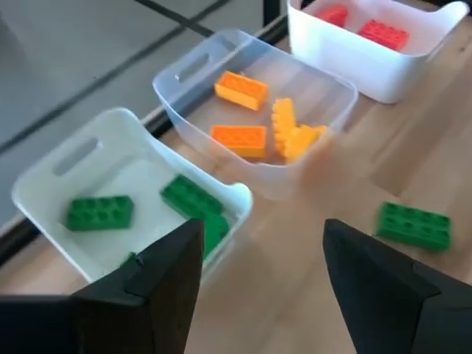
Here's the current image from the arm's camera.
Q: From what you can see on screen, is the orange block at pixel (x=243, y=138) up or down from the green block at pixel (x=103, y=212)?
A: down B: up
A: B: up
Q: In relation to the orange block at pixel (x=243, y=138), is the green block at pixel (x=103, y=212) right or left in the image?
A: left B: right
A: A: left
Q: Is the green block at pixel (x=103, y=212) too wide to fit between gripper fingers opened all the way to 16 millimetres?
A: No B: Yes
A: B: Yes
